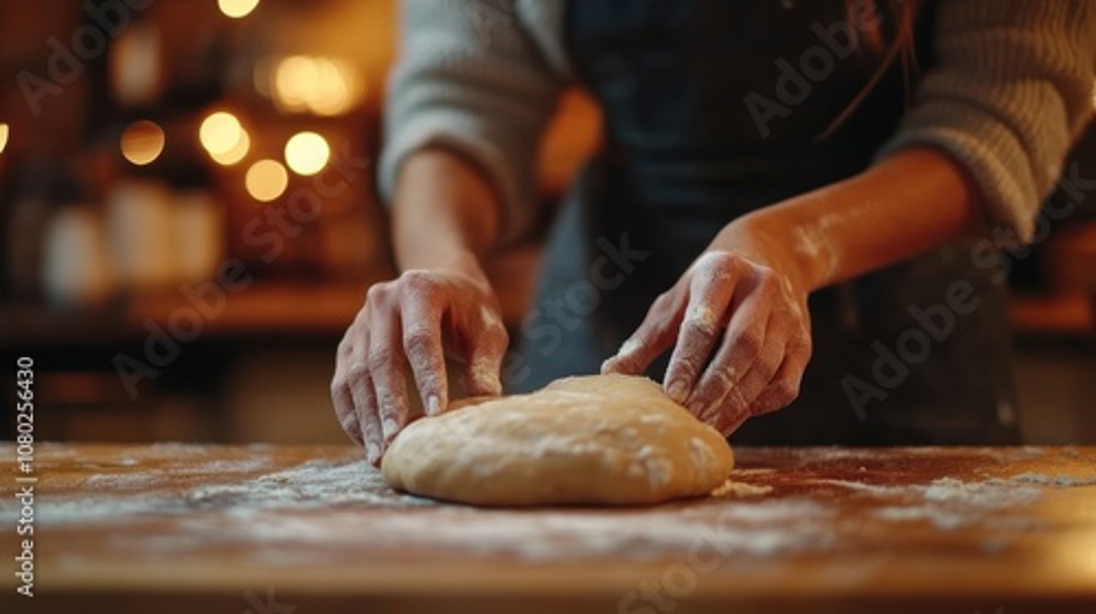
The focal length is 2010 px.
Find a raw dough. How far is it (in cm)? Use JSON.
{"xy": [562, 450], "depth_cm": 129.0}
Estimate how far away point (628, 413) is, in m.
1.34
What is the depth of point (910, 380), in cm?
180.9
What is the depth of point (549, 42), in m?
1.92
